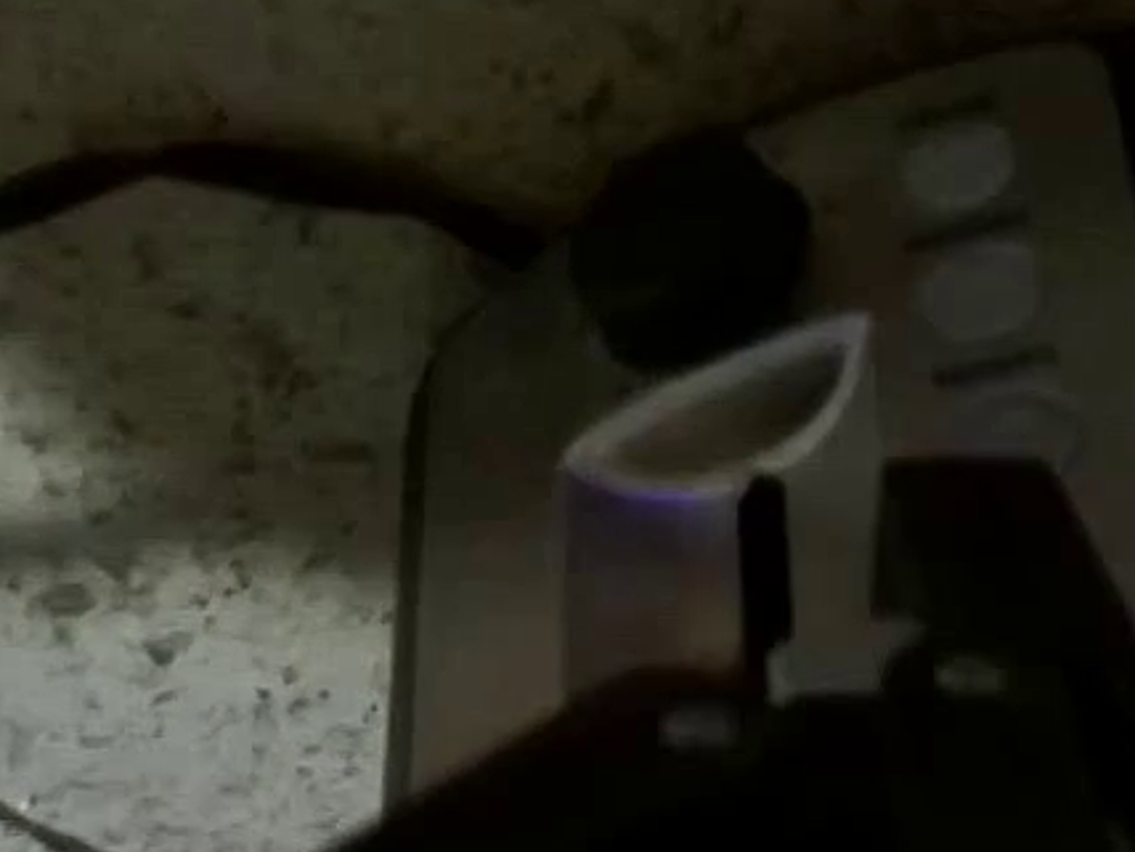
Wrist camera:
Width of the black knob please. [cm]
2.8cm
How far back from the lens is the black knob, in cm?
22.8cm
